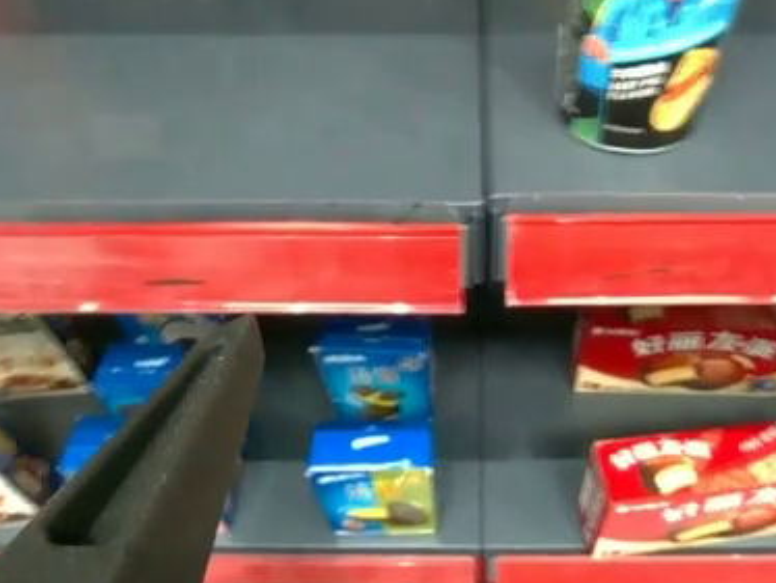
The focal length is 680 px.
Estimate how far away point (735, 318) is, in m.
0.61
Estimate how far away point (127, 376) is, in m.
0.58
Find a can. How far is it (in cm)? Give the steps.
Position in the image: (640, 34)
Edge pixels: (561, 71), (716, 71)
Span in pixels = 716 - 561 = 155 px
True span ≈ 7.2 cm
Distance = focal length × true span / span in pixels = 680 × 7.2 / 155 = 31.6 cm
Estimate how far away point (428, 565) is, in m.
0.59
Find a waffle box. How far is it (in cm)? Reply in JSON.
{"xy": [685, 488], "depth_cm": 52.6}
